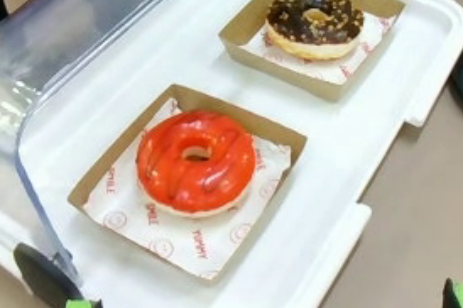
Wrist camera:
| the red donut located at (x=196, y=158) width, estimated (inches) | 3.4 |
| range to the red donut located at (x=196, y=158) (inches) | 18.4 |
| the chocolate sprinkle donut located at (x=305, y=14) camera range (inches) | 22.8 |
